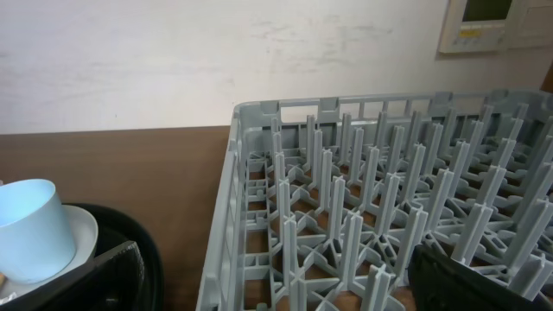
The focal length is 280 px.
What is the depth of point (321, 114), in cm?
46.1
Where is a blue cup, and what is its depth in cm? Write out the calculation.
Location: (37, 243)
Edges: (38, 179), (38, 282)
Size in pixels = 282 − 179 = 103 px
Actual size ≈ 10.1 cm
Distance from the camera = focal length × actual size / size in pixels = 280 × 10.1 / 103 = 27.5 cm
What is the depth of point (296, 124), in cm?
48.1
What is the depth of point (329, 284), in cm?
25.3
